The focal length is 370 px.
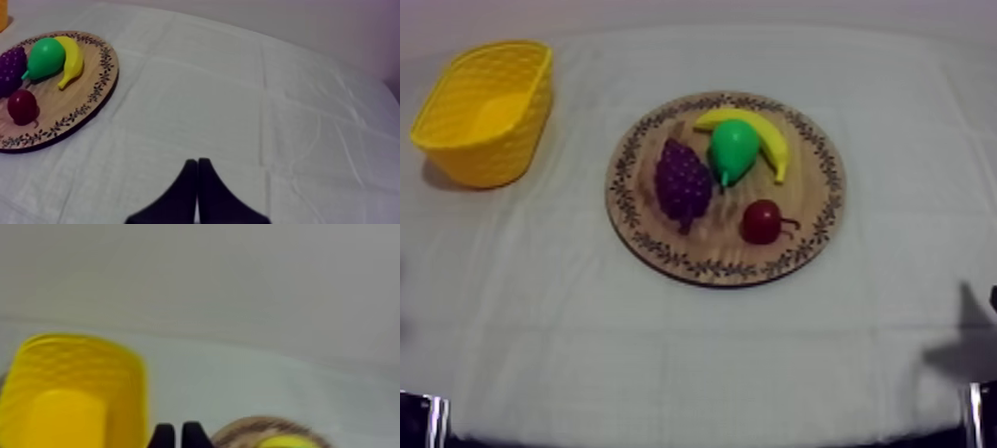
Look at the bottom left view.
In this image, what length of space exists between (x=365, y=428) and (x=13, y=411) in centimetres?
73.6

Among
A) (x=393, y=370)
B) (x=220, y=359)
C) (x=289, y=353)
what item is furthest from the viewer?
(x=393, y=370)

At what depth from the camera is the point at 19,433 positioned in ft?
1.559

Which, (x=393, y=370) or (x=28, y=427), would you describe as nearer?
(x=28, y=427)

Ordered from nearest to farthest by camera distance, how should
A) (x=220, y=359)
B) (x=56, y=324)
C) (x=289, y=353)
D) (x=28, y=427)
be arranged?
(x=28, y=427), (x=56, y=324), (x=220, y=359), (x=289, y=353)

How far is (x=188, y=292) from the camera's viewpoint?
73.7 cm

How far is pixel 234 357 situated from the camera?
825 mm

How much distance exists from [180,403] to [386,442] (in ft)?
1.679

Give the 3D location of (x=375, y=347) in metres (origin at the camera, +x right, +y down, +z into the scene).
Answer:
(0.497, 0.026, 0.962)

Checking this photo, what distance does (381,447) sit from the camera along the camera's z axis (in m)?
0.757

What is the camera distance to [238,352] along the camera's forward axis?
84.5 cm

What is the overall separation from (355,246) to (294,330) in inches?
9.72

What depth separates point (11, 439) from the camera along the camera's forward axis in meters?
0.433

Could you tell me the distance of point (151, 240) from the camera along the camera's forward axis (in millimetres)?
653

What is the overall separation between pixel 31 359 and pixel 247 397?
16.55 inches

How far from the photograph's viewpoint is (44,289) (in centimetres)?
66.1

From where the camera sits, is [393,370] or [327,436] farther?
[393,370]

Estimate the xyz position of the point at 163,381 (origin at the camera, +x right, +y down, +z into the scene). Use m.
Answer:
(-0.069, 0.085, 0.689)

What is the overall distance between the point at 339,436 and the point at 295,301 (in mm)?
311

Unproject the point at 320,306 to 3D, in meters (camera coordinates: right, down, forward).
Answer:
(0.283, -0.070, 0.832)

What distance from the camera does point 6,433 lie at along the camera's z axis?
417 millimetres

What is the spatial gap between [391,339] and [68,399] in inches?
33.89

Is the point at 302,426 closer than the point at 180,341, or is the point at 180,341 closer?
the point at 302,426
